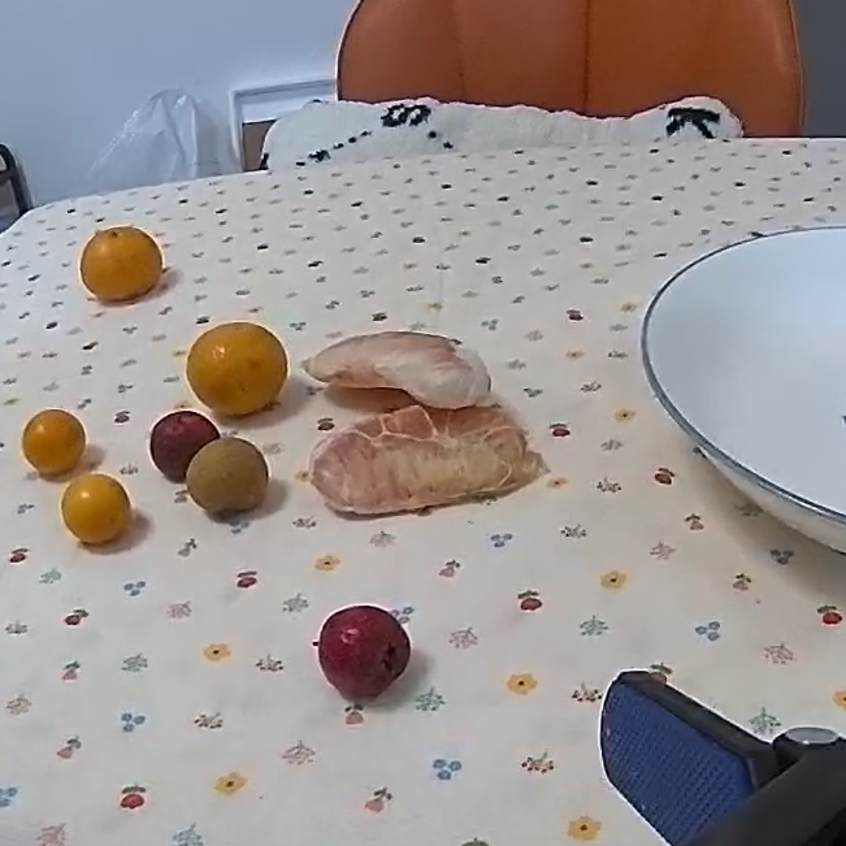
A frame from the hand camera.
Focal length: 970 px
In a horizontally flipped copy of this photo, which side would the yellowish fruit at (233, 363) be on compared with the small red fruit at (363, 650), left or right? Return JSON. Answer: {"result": "right"}
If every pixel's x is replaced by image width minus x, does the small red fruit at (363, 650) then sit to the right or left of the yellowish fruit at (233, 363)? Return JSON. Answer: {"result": "left"}
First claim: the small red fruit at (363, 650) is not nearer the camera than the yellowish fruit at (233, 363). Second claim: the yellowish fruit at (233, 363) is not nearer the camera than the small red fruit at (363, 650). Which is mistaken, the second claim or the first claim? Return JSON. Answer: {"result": "the first claim"}
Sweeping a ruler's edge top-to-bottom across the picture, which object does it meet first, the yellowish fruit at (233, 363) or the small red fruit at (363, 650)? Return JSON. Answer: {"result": "the yellowish fruit"}
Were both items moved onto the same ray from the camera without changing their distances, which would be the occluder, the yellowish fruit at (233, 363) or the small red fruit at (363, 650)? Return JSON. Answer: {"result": "the small red fruit"}
